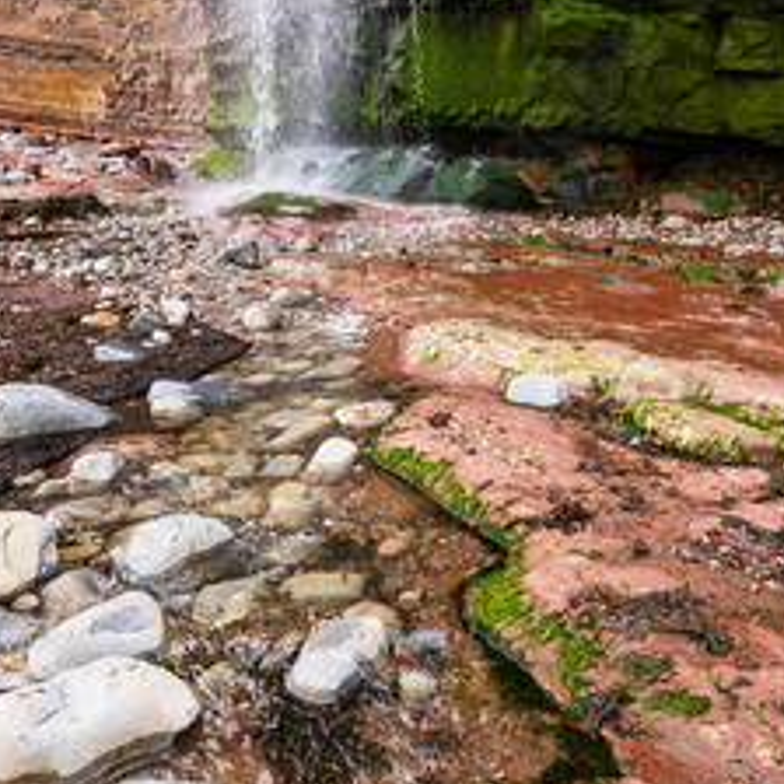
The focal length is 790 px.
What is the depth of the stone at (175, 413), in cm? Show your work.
Opposite edges: (148, 413), (203, 413)
Physical size ≈ 22.2 cm
Size in the image = 203 − 148 = 55 px
Distance = focal length × physical size ÷ size in the image = 790 × 22.2 ÷ 55 = 318.9 cm
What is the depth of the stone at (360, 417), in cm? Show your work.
Opposite edges: (335, 423), (395, 406)
Physical size ≈ 24.1 cm
Size in the image = √((395 − 335)² + (423 − 406)²) = 62 px
Distance = focal length × physical size ÷ size in the image = 790 × 24.1 ÷ 62 = 307.1 cm
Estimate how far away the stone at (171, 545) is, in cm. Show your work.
Opposite edges: (119, 577), (219, 519)
Physical size ≈ 31.4 cm
Size in the image = √((219 − 119)² + (577 − 519)²) = 116 px
Distance = focal length × physical size ÷ size in the image = 790 × 31.4 ÷ 116 = 213.8 cm
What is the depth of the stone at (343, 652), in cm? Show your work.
Opposite edges: (286, 690), (386, 625)
Physical size ≈ 25.8 cm
Size in the image = √((386 − 286)² + (690 − 625)²) = 119 px
Distance = focal length × physical size ÷ size in the image = 790 × 25.8 ÷ 119 = 171.3 cm
